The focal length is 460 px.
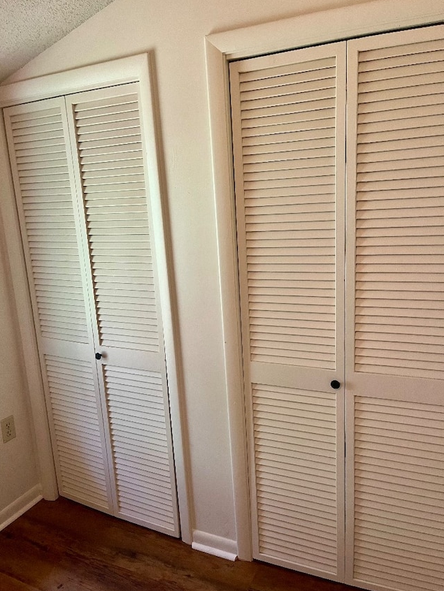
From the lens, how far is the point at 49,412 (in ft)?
7.12

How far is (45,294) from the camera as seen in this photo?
202cm

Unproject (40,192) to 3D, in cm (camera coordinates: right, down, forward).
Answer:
(-76, -43, 190)

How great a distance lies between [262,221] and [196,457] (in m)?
0.98

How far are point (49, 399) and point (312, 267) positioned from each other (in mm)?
1413

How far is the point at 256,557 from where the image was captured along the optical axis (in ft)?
5.99

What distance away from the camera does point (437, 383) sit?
1404 mm

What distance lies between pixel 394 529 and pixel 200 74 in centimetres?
167

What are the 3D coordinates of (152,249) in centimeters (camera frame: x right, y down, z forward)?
(-26, -18, 172)

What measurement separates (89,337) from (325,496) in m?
1.13

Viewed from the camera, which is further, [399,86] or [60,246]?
[60,246]

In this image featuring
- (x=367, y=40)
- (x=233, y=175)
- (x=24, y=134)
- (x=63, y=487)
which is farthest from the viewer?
(x=63, y=487)

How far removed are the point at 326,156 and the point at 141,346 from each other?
1.01 meters

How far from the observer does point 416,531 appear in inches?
60.2

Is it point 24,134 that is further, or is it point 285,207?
point 24,134

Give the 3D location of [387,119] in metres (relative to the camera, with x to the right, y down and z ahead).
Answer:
(0.48, -0.51, 1.33)

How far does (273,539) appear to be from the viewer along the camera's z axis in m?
1.78

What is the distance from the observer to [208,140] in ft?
5.04

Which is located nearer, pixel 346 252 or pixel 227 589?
pixel 346 252

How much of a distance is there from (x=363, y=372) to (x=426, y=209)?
21.5 inches

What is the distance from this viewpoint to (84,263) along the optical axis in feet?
6.12

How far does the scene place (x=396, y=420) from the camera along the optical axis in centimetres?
148

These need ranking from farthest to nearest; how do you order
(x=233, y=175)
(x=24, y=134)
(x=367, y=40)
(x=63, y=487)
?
(x=63, y=487)
(x=24, y=134)
(x=233, y=175)
(x=367, y=40)
